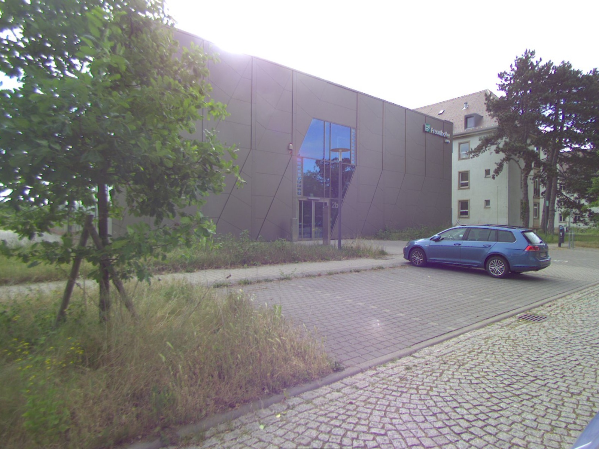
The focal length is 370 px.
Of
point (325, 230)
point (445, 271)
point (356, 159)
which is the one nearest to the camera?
point (445, 271)

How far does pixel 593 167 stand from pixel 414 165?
17658 mm

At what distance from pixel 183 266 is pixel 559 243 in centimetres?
2656

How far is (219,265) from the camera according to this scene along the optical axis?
36.3ft

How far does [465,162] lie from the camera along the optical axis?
44056mm

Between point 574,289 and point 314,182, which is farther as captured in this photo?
point 314,182

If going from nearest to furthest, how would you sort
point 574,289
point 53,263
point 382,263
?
point 53,263
point 574,289
point 382,263

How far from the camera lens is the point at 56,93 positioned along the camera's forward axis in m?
3.49

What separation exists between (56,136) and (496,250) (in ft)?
35.0

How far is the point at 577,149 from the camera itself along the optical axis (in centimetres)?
3215

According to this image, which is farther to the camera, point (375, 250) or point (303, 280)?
point (375, 250)

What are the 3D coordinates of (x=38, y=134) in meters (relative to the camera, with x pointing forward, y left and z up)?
(3.59, 2.43, 0.81)

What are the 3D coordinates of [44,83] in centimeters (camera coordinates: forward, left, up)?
(294, 194, 104)

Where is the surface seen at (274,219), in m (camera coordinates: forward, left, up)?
(21.22, 1.36, 0.29)

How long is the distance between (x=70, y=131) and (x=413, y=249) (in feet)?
36.5

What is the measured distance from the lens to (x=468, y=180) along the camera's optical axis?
1728 inches

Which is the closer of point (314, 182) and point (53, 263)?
point (53, 263)

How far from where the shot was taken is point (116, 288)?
675cm

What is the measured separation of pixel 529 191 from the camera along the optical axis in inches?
1416

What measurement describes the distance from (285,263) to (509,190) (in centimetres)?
3690

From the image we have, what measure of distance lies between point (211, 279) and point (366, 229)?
18.1 metres

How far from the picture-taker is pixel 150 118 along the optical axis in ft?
13.1

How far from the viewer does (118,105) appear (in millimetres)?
3766
